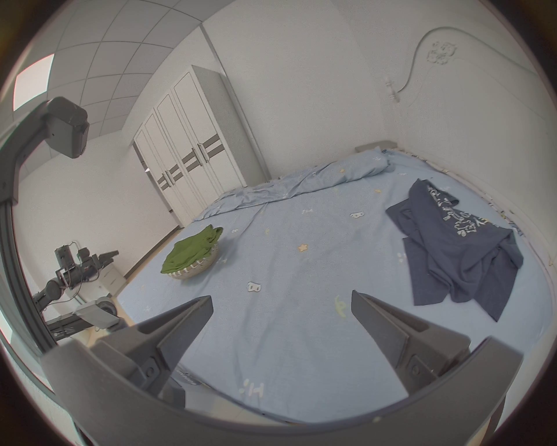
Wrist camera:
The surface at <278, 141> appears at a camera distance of 172.5 centimetres.
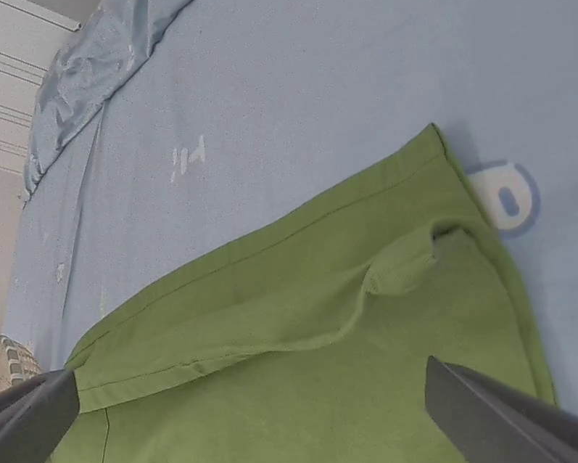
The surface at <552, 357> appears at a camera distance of 11.0 centimetres.
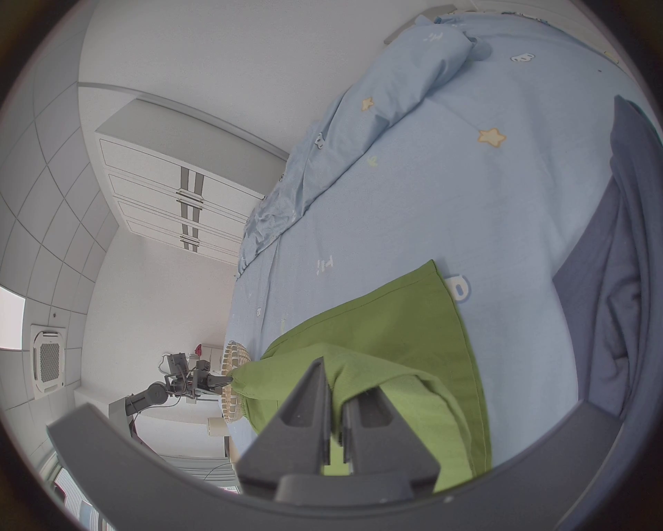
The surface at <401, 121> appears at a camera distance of 28.6 centimetres.
